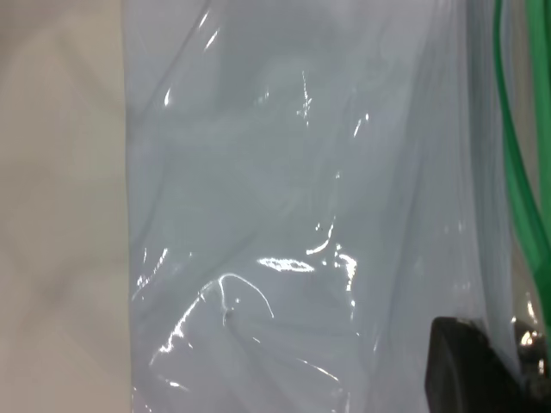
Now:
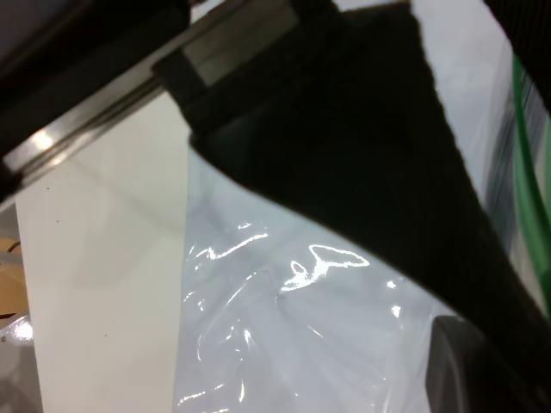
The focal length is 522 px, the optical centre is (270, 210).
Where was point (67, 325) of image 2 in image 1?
out of view
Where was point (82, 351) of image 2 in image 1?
[15, 400]
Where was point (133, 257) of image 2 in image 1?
[56, 297]
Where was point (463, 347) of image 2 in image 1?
on the gripper
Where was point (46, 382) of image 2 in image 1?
out of view
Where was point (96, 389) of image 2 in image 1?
out of view
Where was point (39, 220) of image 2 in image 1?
out of view
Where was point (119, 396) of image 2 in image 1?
out of view
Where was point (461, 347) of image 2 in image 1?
on the gripper
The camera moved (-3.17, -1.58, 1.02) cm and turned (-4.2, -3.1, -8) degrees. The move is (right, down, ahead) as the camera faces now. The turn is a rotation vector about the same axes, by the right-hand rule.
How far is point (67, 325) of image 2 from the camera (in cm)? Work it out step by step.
Match in image 1: out of view, so can't triangulate
Estimated depth ≈ 31.5 cm
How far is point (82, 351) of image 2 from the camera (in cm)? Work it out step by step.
Match in image 1: (15, 400)
Lens distortion: small
Without the rotation = (15, 400) rotated by (4.2, 3.1, 8) degrees = (34, 320)
Shift in x = 34 - 82 = -48 px
Pixels from centre = 34 - 270 = -236 px
Depth = (focal length · move right - pixels from centre · move ahead) / shift = (522 · (-3.17) - (-236) · 1.02) / (-48) = (-1654.74 - (-240.72)) / (-48) = -1414.02 / (-48) = 29.5 cm
